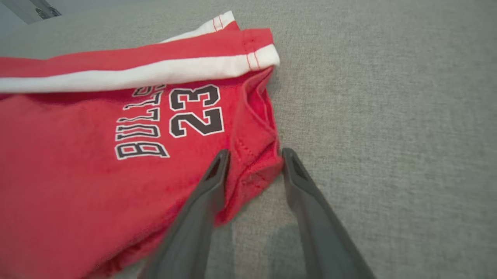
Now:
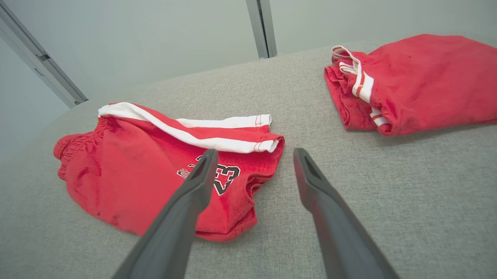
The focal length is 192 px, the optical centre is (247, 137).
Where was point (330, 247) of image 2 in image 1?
on the gripper
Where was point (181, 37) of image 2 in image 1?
out of view
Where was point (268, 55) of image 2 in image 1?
out of view
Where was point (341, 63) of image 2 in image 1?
out of view
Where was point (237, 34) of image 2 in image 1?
out of view
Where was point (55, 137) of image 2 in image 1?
out of view
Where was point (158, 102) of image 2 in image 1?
hidden
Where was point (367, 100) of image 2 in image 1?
out of view
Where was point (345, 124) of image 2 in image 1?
out of view
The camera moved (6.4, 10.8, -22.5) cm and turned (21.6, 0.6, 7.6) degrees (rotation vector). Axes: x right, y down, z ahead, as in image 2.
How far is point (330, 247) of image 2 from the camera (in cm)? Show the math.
Same point in image 1: it moves with the camera, so can't triangulate
Estimated depth ≈ 6.3 cm
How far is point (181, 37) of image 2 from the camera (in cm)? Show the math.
Same point in image 1: out of view, so can't triangulate
Estimated depth ≈ 76.8 cm
